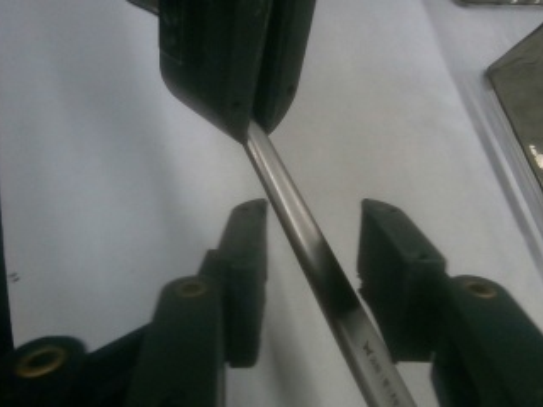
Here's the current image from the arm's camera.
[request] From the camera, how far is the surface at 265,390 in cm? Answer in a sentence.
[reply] The estimated depth of the surface at 265,390 from the camera is 12.7 centimetres.
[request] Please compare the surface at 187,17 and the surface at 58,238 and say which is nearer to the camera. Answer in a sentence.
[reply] In this photo, of the surface at 187,17 and the surface at 58,238, the one closer to the camera is the surface at 187,17.
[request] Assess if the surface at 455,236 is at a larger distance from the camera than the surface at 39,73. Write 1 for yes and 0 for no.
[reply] 1
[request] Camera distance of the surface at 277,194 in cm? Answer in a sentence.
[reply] The depth of the surface at 277,194 is 8.1 centimetres.
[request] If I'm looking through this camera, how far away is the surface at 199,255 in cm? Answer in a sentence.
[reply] Along the camera's viewing axis, the surface at 199,255 is 13.5 centimetres out.
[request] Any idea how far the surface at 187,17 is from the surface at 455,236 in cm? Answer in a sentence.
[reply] distance from the surface at 187,17 to the surface at 455,236 is roughly 15.3 centimetres
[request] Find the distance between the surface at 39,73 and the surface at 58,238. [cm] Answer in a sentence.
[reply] The surface at 58,238 lies at a distance from the surface at 39,73 of about 6.4 centimetres.
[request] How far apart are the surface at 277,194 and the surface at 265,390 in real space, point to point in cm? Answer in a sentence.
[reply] The surface at 277,194 and the surface at 265,390 sit about 8.1 centimetres from each other.
